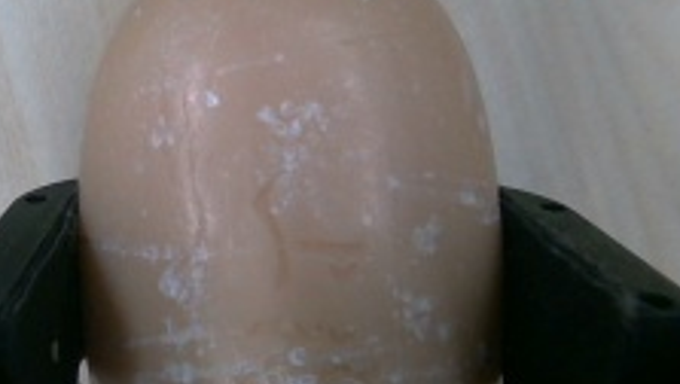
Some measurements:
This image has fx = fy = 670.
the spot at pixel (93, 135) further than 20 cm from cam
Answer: no
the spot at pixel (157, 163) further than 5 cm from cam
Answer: yes
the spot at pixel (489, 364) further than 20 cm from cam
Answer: no
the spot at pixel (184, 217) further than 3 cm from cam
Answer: yes
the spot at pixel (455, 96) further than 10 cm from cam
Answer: no
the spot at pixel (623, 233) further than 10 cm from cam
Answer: yes
